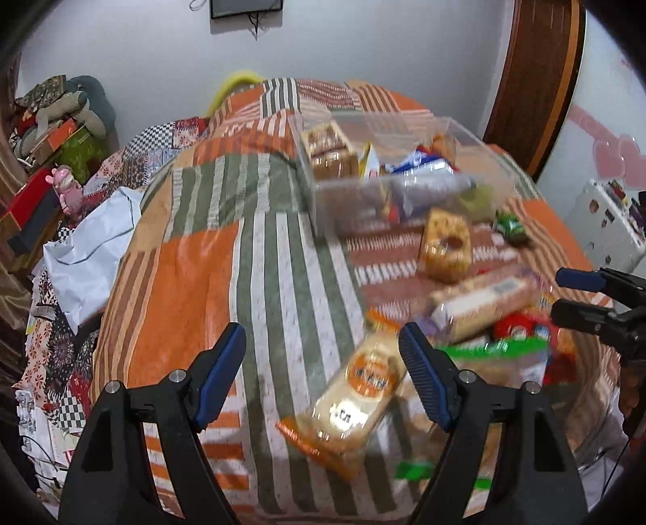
(1) need distance point 282,298 to point 288,296
Use mm. Digits only.
Solution: 5
(2) need distance point 173,421 to point 437,93
Use mm. Digits only.
Solution: 2224
(3) need distance point 375,458 to point 359,370
Use mm. Digits only.
Solution: 61
(4) checking depth order, point 288,296 or point 437,93 nearer the camera?
Solution: point 288,296
(5) Camera-to-point 173,421 range? Use mm. Digits only.
Solution: 49
(6) From this vantage point, how far off is point 359,370? Use mm. Digits only.
Solution: 132
